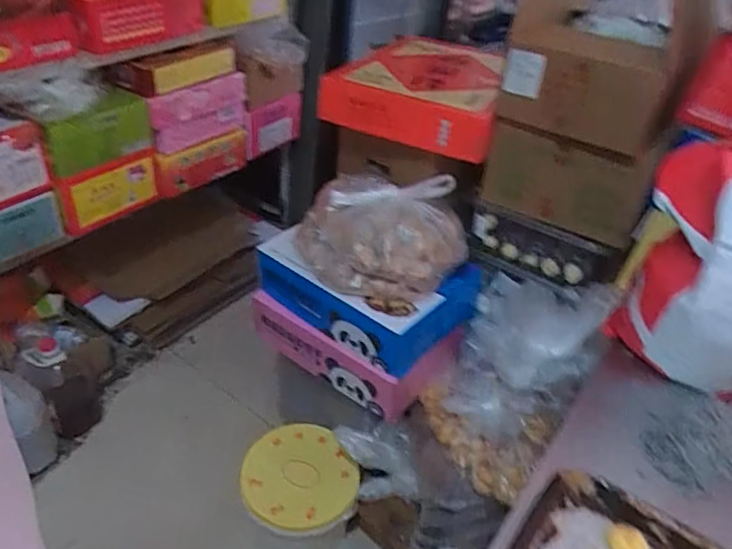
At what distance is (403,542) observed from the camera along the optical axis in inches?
50.68

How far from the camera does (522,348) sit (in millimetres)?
1023

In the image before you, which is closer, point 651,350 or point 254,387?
point 651,350

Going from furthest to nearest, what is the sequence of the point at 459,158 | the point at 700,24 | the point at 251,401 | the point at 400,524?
the point at 251,401, the point at 400,524, the point at 459,158, the point at 700,24

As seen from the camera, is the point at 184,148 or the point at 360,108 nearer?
the point at 360,108

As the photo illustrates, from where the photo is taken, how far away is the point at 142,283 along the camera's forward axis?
1.83 meters

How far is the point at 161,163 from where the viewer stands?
1.46 meters

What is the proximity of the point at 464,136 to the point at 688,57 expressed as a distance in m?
0.36

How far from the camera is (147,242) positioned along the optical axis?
6.120 ft

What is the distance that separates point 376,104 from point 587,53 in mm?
374

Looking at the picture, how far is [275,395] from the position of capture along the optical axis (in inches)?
68.62

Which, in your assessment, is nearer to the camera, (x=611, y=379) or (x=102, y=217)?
(x=611, y=379)

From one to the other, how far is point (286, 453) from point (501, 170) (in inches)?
31.17

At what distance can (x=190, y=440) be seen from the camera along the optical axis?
5.479 ft

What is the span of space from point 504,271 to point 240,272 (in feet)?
3.26

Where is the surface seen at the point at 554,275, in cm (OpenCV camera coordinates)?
(37.3, 0.1, 113.3)

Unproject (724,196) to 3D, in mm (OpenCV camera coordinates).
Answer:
(433, -94, 695)

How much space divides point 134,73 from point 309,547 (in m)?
1.22

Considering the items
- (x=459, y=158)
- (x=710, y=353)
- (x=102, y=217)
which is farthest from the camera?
(x=102, y=217)

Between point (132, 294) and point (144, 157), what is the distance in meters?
0.54

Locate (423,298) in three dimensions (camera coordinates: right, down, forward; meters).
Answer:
(0.106, 0.044, 1.058)

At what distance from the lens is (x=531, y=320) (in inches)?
40.62

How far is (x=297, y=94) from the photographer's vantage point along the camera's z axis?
5.653ft
